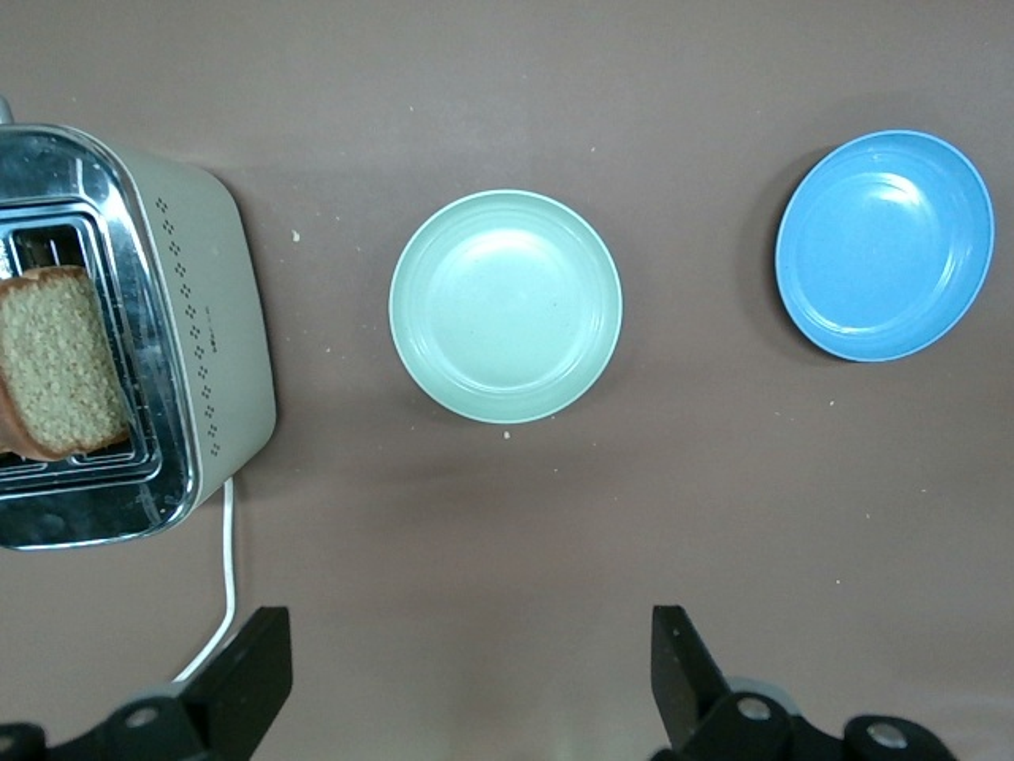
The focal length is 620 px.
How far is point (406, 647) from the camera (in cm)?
61.5
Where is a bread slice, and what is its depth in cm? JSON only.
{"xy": [60, 397], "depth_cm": 34.2}
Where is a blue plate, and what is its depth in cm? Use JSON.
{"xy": [884, 237], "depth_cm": 55.2}
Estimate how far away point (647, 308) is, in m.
0.56
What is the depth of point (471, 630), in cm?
61.5
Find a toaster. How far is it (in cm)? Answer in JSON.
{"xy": [149, 222], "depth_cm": 35.8}
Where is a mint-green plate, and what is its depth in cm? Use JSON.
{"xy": [504, 286], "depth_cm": 54.0}
